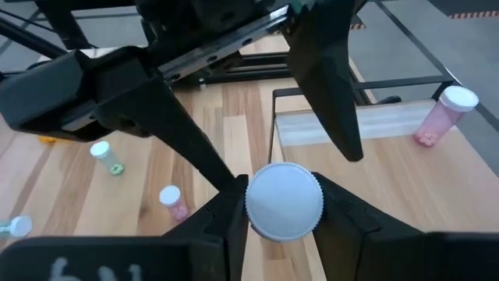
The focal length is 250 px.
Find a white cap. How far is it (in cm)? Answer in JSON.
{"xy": [284, 200], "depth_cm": 8.3}
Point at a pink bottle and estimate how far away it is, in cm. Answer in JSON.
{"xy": [458, 101], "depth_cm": 21.8}
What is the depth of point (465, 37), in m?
2.259
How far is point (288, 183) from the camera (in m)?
0.085
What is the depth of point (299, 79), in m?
0.145
